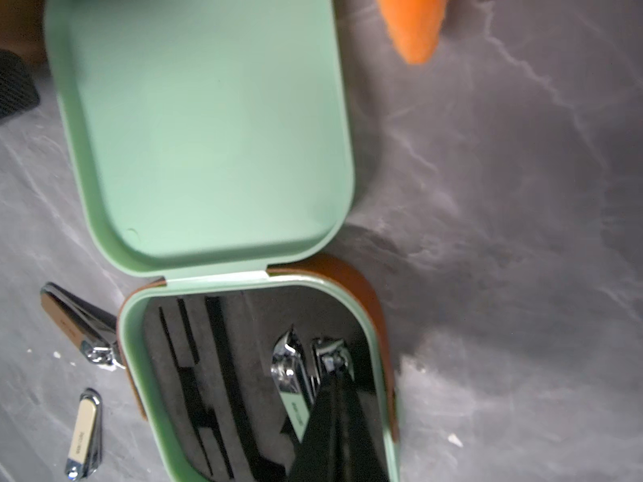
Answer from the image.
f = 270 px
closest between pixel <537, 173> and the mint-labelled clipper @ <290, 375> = pixel <537, 173>
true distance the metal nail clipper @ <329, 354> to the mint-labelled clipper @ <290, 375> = 0.018 m
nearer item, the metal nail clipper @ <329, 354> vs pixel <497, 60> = pixel <497, 60>
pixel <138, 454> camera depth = 0.161 m
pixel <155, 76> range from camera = 0.092 m
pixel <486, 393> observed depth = 0.104 m
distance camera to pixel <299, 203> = 0.095 m
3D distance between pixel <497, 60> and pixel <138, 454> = 0.244 m
